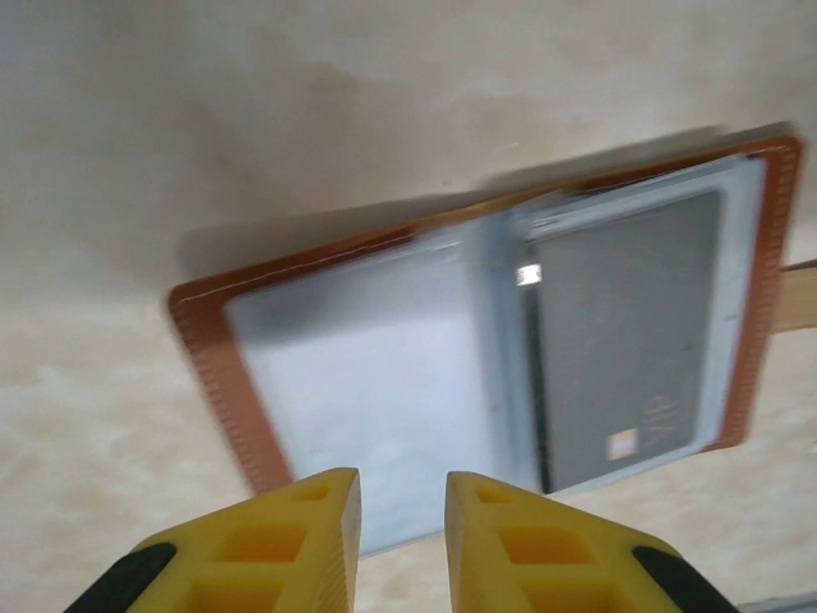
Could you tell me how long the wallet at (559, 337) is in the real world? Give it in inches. Around 6.3in long.
